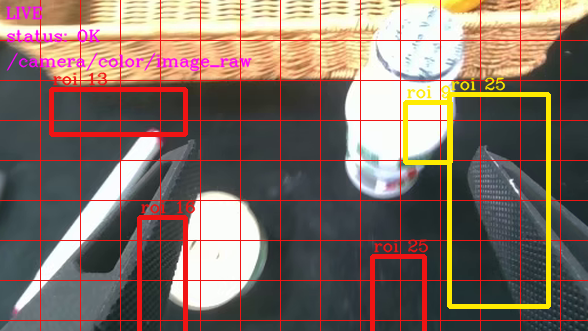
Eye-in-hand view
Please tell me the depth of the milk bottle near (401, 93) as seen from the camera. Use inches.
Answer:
~5.5 inches
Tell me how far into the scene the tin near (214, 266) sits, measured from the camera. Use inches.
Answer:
~8.8 inches
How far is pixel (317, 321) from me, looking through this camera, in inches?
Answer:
~9.4 inches
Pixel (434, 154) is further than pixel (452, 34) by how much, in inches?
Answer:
~5.0 inches
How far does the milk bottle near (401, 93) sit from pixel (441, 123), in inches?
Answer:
~1.3 inches
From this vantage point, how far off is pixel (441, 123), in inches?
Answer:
~6.3 inches
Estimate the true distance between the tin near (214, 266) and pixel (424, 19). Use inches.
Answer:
~6.9 inches
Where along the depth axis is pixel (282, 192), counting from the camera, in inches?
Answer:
~10.5 inches
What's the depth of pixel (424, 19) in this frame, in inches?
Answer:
~5.2 inches
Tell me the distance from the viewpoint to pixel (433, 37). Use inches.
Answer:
~5.1 inches
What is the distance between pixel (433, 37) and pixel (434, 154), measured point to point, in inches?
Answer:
~5.6 inches
